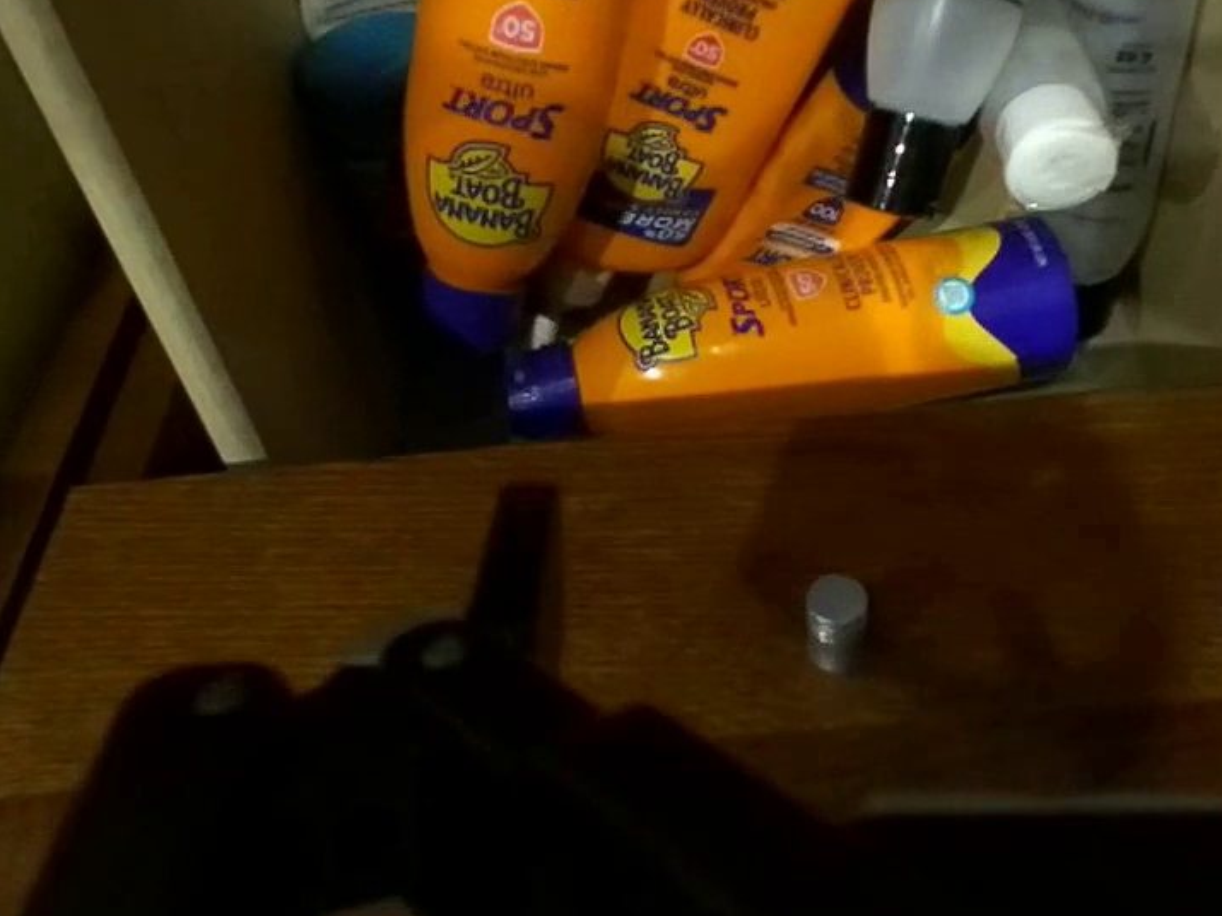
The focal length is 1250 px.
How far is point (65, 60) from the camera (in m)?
0.239
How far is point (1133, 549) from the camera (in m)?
0.249
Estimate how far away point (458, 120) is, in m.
0.337
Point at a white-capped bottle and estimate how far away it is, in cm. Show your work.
Pixel: (1045, 106)
Opposite edges: (979, 125), (1096, 72)
Size in pixels = √((1096 − 979)² + (125 − 72)²) = 128 px
Physical size ≈ 3.4 cm
Distance = focal length × physical size / size in pixels = 1250 × 3.4 / 128 = 33.2 cm
